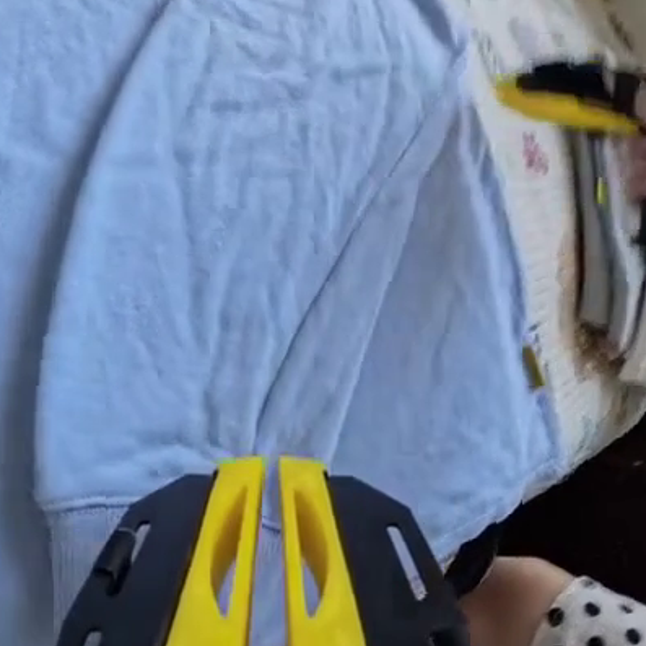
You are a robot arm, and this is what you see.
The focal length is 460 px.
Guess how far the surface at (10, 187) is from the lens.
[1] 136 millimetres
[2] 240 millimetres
2
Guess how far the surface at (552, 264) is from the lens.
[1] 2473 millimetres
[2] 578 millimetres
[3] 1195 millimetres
2
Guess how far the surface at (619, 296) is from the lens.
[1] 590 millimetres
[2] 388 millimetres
1
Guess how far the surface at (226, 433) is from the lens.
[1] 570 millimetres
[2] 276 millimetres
2
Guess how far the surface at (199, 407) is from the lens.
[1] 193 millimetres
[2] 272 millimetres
2
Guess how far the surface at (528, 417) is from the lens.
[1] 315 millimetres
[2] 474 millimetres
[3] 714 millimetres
2
